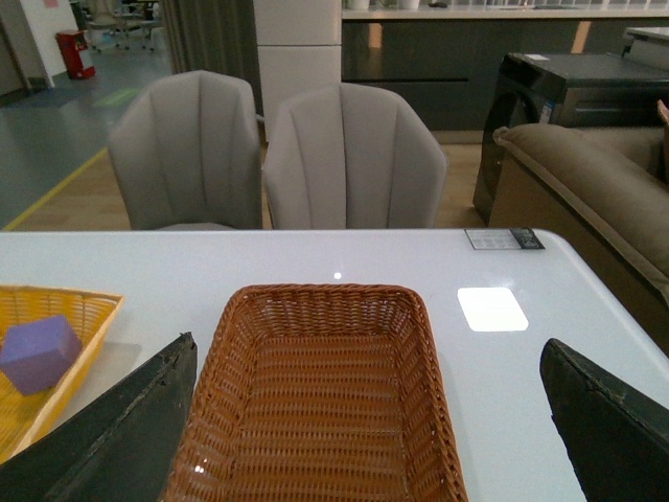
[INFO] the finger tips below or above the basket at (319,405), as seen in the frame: above
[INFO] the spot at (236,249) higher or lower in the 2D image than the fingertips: higher
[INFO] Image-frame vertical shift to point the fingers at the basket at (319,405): down
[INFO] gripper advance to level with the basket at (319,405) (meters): 0.24
